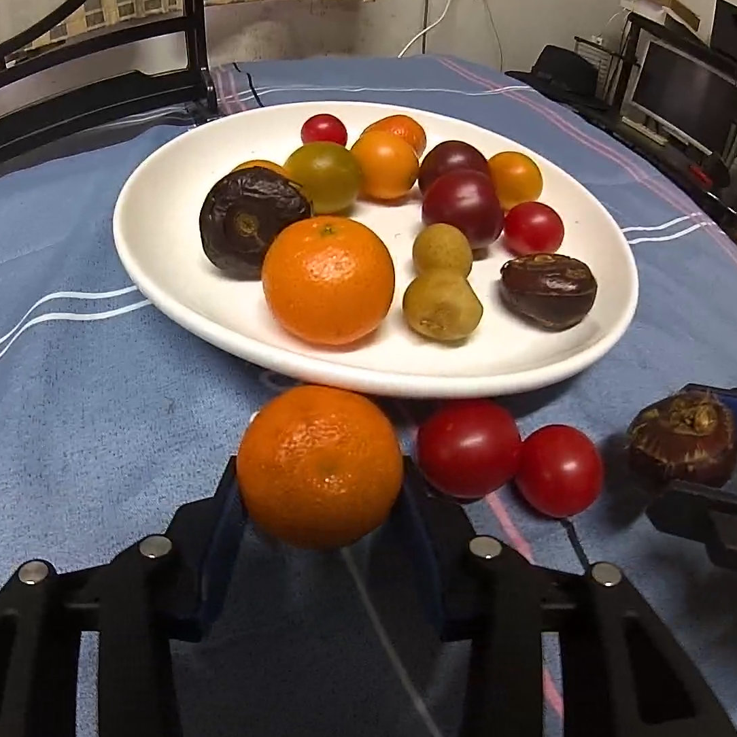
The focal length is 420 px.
I need to know which of the orange seen at x=319, y=465 and the white plate seen at x=508, y=355 is farther from the camera. Answer: the white plate
open gripper how much for the orange seen at x=319, y=465? Answer: 0.041 metres
What's the depth of the red tomato seen at x=561, y=474 in this frame? Answer: 0.105 metres
